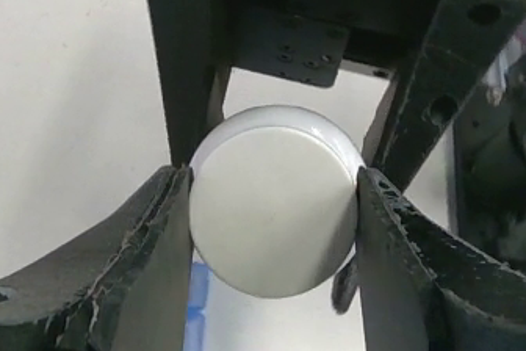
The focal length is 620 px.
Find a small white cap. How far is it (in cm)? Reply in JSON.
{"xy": [273, 210], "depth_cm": 13.7}
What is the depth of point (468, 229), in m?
0.455
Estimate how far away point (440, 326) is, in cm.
6.8
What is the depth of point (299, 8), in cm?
18.9
